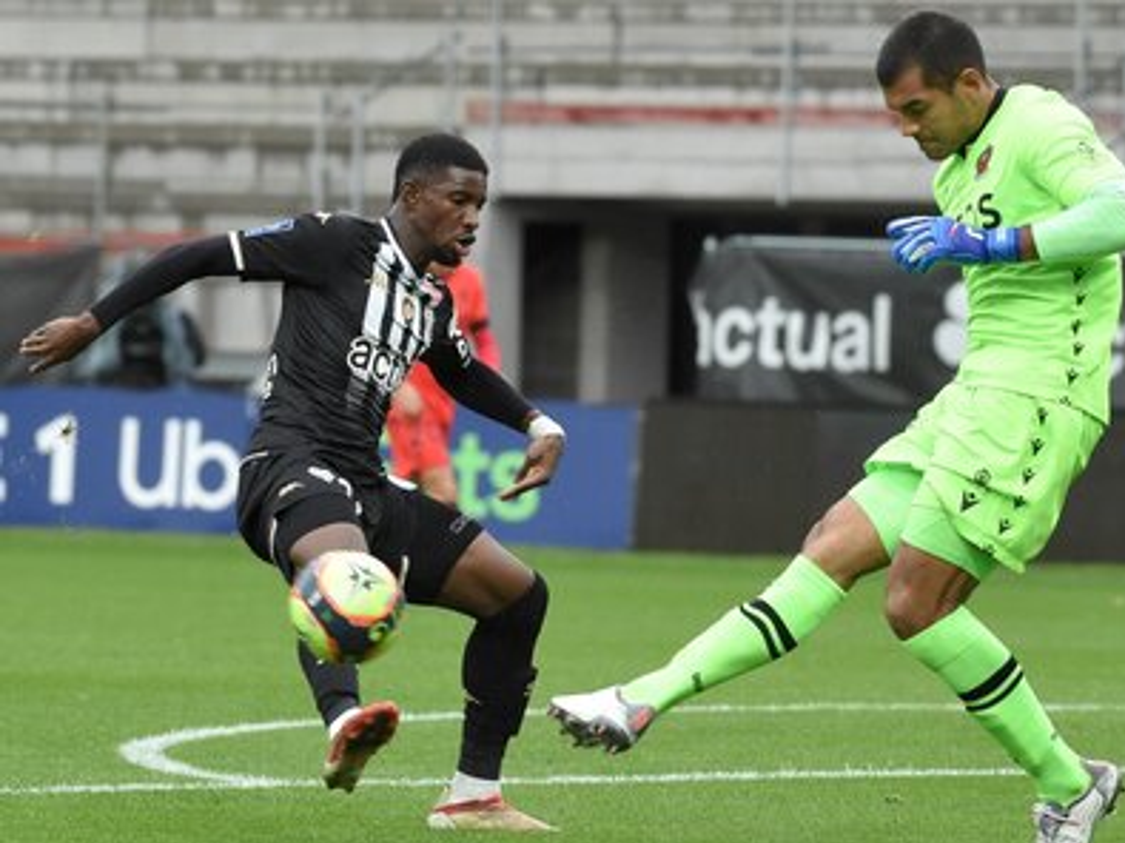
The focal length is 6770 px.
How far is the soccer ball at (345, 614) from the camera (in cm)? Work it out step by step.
Endpoints: (288, 605), (402, 605)
Actual size ≈ 29.2 cm
Apparent size = 402 − 288 = 114 px
Distance from the camera = focal length × actual size ÷ apparent size = 6770 × 29.2 ÷ 114 = 1734.1 cm
